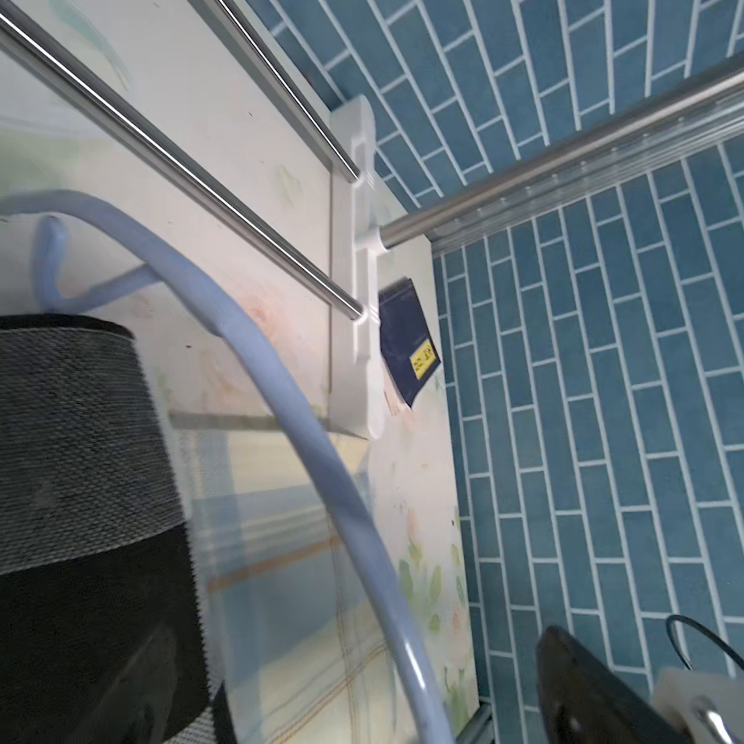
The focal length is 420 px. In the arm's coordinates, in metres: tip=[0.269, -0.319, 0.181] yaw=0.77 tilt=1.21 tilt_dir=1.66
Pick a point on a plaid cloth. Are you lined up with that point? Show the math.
Plaid cloth: pixel (298, 646)
Where the gripper would land if lowered straight down: (78, 608)
Error right in the image ≈ 0.176 m
Error up in the image ≈ -0.040 m
Image right, in the arm's axes = (cos(yaw), sin(yaw)) = (cos(0.77), sin(0.77)) = (0.718, 0.696)
Image up, in the arm's axes = (-sin(yaw), cos(yaw)) = (-0.696, 0.718)
Move = error right × image right + error up × image up = 0.176 × (0.718, 0.696) + (-0.040) × (-0.696, 0.718) = (0.154, 0.094) m
Target = tip + move = (0.269, -0.319) + (0.154, 0.094) = (0.423, -0.225) m
Length of the move = √(0.154² + 0.094²) = 0.180 m
Lined up (within 0.02 m)? 0.180 ≥ 0.02, so no
